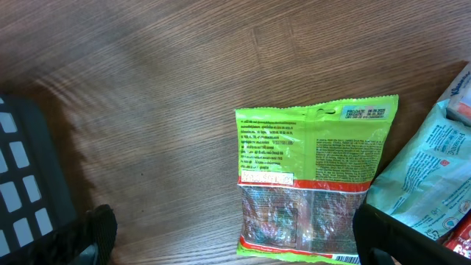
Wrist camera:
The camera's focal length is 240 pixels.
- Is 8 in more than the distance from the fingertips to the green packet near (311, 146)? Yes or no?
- yes
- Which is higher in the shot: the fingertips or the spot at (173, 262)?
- the fingertips
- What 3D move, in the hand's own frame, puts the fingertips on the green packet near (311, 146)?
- 2.7 in to the right; 1.4 in down; 4.7 in forward
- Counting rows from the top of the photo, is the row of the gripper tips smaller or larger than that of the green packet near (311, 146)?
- larger
